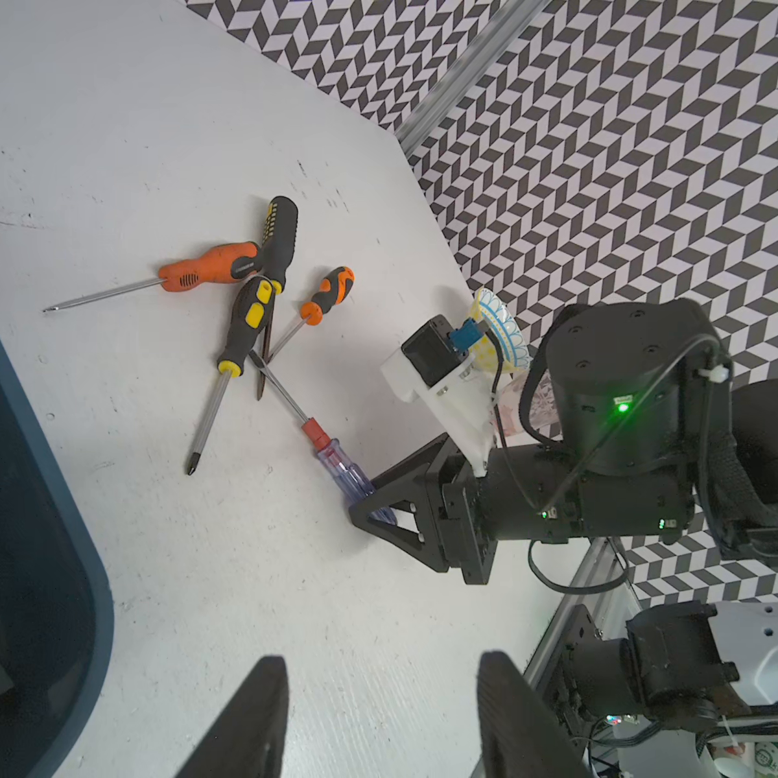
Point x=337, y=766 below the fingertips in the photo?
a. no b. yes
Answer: b
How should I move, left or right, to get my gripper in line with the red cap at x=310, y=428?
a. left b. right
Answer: a
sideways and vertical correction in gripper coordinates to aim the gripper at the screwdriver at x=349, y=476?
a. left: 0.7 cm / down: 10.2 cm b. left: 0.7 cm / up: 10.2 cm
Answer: a
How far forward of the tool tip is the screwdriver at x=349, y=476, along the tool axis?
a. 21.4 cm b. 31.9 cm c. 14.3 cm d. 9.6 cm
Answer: a
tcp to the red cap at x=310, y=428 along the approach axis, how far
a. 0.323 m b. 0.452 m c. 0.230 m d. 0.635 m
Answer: c
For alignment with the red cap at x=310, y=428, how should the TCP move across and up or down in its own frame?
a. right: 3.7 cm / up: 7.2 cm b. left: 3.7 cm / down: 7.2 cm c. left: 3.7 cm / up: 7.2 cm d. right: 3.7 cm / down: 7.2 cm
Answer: b
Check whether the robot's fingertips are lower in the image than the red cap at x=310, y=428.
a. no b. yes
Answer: b
